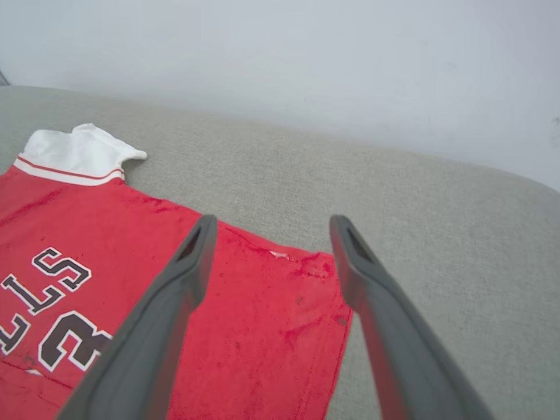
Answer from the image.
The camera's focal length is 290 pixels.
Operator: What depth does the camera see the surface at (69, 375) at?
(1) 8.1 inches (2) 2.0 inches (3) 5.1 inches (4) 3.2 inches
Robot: (1) 8.1 inches
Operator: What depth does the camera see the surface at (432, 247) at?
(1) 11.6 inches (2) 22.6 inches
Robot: (1) 11.6 inches
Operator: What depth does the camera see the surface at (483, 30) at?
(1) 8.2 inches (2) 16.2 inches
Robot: (2) 16.2 inches
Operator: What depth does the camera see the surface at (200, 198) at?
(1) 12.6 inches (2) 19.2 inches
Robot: (1) 12.6 inches
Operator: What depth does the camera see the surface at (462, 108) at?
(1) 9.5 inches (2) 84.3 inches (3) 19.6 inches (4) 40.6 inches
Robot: (3) 19.6 inches
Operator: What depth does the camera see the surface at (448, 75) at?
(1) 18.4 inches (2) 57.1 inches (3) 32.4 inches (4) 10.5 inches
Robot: (1) 18.4 inches
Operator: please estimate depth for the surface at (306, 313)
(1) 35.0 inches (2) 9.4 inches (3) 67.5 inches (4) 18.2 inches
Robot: (2) 9.4 inches
